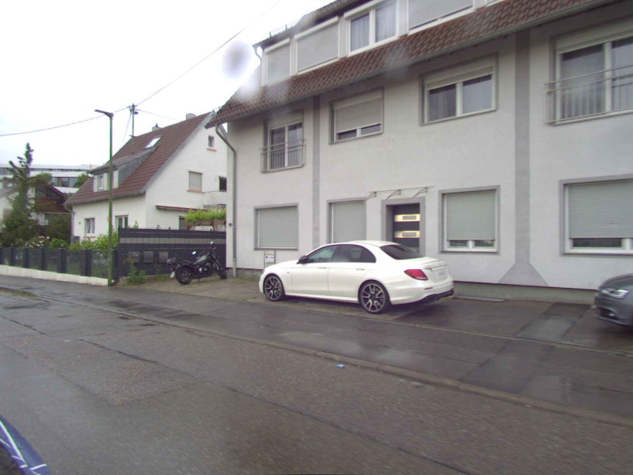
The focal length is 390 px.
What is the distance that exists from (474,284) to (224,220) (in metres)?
12.4

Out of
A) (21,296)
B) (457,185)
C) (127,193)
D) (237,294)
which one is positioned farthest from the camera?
(127,193)

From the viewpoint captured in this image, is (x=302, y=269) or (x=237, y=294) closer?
(x=302, y=269)

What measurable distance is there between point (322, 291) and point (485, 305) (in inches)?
159

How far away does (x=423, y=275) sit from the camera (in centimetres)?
749

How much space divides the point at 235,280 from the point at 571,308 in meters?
9.90

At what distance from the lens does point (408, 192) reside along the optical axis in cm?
1083

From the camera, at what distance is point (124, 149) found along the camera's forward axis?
29535mm

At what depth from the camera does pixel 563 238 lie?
27.9 ft

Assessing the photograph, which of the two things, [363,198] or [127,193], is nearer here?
[363,198]

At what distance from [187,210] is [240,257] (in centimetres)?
557

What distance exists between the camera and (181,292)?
1160 cm

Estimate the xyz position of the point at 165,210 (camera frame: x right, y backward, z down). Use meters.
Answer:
(-8.61, -22.50, -1.47)

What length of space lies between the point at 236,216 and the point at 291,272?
22.6ft

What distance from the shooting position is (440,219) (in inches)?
404

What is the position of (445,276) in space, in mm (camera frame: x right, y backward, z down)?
(2612, -7981, 772)

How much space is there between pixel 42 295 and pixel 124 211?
35.6 ft

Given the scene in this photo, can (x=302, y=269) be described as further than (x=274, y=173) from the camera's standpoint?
No

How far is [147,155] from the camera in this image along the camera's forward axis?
25.0 metres

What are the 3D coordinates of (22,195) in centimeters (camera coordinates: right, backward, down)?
(-2835, -3827, -390)

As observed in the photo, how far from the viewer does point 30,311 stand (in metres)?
9.22

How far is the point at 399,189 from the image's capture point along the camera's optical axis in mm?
10976

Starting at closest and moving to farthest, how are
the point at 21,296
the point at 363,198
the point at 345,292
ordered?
the point at 345,292 < the point at 363,198 < the point at 21,296
